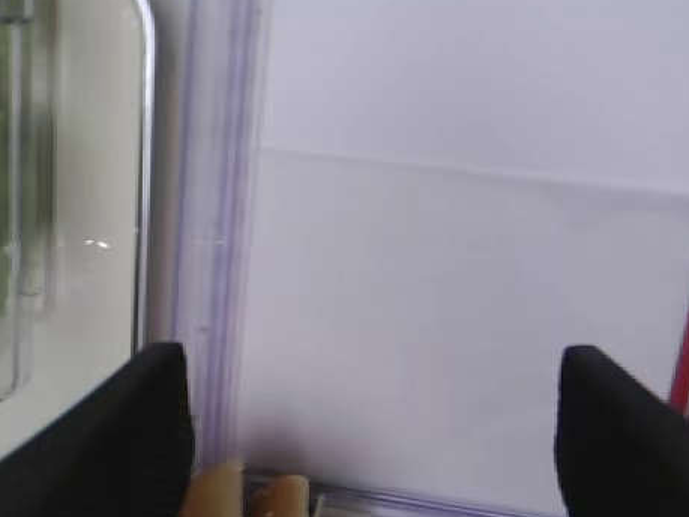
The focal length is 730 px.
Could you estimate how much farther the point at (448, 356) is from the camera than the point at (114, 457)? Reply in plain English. The gap is 16.9 cm.
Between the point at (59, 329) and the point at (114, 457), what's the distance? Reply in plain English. Best guess: 20.4 cm.
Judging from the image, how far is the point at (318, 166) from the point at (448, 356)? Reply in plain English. Best guess: 8.1 cm.
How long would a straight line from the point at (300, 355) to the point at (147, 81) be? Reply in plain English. Just about 10.9 cm.
